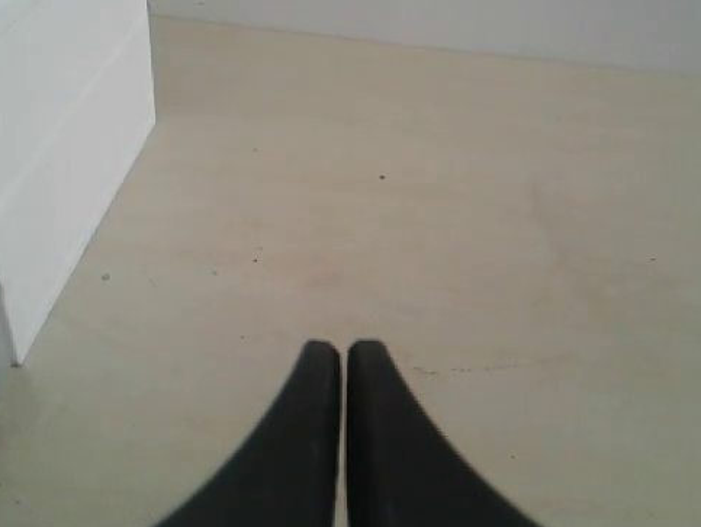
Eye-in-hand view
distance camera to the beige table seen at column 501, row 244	17.1 inches
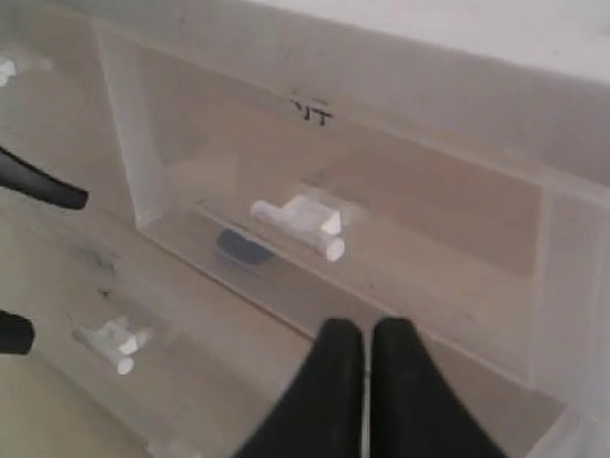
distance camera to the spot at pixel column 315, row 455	3.2 inches
